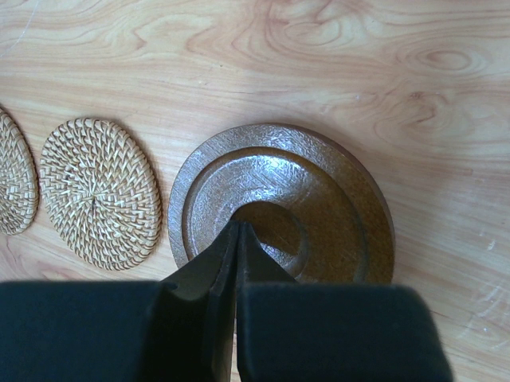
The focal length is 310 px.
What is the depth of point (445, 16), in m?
0.103
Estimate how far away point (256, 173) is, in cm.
13.3
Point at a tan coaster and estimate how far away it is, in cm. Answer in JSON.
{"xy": [98, 182], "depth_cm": 18.6}
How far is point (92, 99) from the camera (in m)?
0.179
